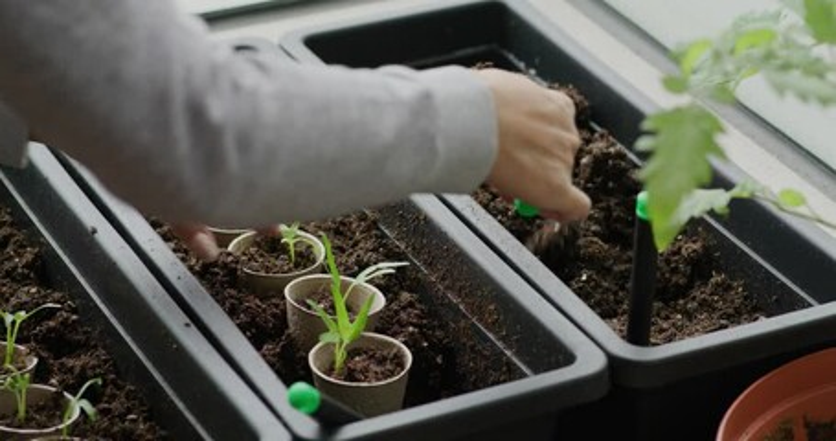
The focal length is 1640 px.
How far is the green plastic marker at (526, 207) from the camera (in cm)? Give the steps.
Opposite edges: (513, 203), (538, 216)
Actual size parallel to the image plane: about 2.3 cm
Apparent size = sqrt((538 - 513)^2 + (216 - 203)^2) = 28 px
Depth = focal length * actual size / apparent size = 1640 * 2.3 / 28 = 134.7 cm
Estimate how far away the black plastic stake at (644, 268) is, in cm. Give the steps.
Opposite edges: (647, 193), (636, 345)
Actual size parallel to the image plane: about 12.5 cm
Apparent size = sqrt((647 - 636)^2 + (345 - 193)^2) = 152 px
Depth = focal length * actual size / apparent size = 1640 * 12.5 / 152 = 134.9 cm
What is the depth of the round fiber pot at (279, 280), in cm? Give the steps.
Opposite edges: (227, 249), (325, 249)
Actual size parallel to the image plane: about 9.1 cm
Apparent size = 325 - 227 = 98 px
Depth = focal length * actual size / apparent size = 1640 * 9.1 / 98 = 152.3 cm
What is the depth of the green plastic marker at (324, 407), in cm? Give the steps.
Opposite edges: (290, 384), (350, 422)
Actual size parallel to the image plane: about 5.3 cm
Apparent size = sqrt((350 - 290)^2 + (422 - 384)^2) = 71 px
Depth = focal length * actual size / apparent size = 1640 * 5.3 / 71 = 122.4 cm
